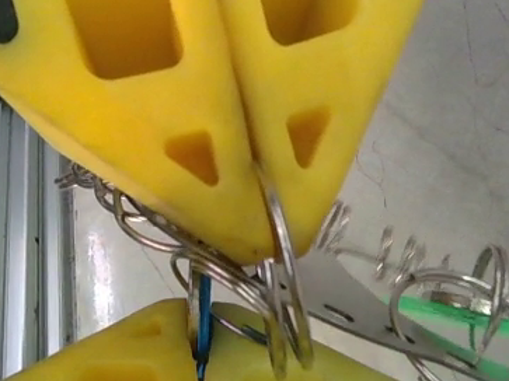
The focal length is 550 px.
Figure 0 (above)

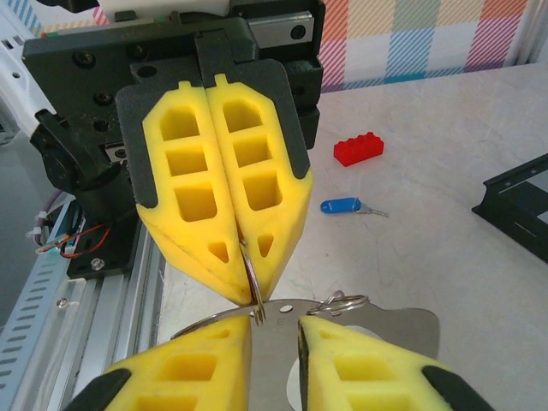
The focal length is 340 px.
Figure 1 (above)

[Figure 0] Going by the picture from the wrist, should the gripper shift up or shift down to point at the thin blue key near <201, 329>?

I'd say up.

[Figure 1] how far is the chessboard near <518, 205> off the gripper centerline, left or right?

0.244 m to the right or so.

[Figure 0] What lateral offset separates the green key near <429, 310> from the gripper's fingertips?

Should be 0.096 m to the right.

